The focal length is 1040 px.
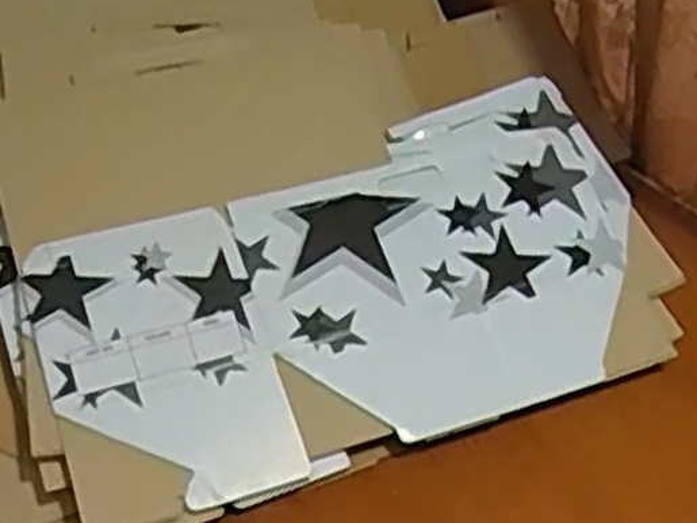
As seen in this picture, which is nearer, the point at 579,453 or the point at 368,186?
the point at 579,453

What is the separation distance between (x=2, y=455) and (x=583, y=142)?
48.5 centimetres

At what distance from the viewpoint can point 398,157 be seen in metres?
0.778

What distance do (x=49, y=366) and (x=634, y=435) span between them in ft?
1.252

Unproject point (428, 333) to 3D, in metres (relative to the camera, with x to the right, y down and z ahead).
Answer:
(0.055, 0.050, 0.719)

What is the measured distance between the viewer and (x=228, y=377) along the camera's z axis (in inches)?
26.92

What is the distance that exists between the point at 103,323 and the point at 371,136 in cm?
32.5

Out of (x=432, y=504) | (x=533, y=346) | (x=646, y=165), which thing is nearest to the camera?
(x=432, y=504)

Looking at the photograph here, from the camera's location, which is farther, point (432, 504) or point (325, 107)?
point (325, 107)

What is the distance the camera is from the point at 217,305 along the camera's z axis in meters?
0.703

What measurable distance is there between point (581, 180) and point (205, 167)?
1.033ft

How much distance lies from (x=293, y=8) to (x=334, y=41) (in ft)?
0.141

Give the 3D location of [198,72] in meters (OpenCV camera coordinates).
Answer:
(-0.117, -0.147, 0.809)

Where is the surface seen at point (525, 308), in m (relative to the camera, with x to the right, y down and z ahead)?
(0.126, 0.033, 0.737)

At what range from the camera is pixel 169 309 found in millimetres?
696

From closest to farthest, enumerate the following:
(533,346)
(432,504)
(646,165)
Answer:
(432,504)
(533,346)
(646,165)

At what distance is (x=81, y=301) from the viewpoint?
689 mm

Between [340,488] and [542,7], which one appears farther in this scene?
[542,7]

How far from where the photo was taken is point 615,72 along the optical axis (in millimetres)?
967

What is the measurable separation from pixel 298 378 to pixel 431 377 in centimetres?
8.9

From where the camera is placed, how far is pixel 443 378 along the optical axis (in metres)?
0.697

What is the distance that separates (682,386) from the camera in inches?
28.31

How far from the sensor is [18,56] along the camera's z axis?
791 mm
